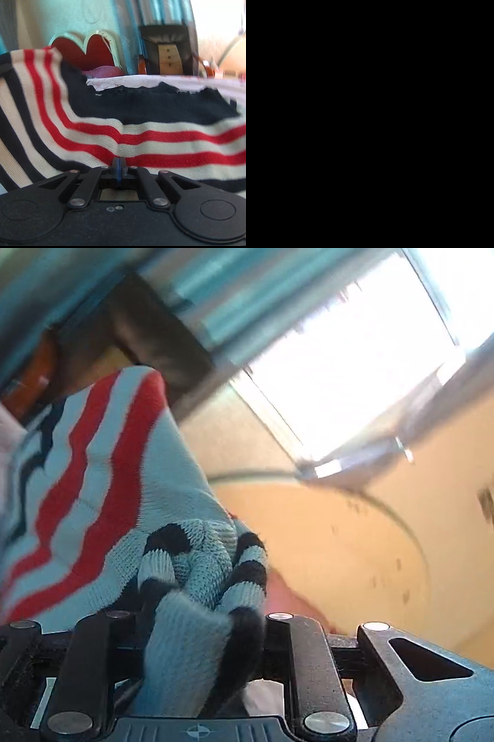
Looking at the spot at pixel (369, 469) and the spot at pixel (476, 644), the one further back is the spot at pixel (476, 644).
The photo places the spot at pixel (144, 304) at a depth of 4.1 ft.
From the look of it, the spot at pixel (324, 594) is 7.4 ft from the camera.
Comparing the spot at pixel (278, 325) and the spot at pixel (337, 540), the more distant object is the spot at pixel (337, 540).
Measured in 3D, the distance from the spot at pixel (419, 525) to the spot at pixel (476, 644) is 4.8 ft.
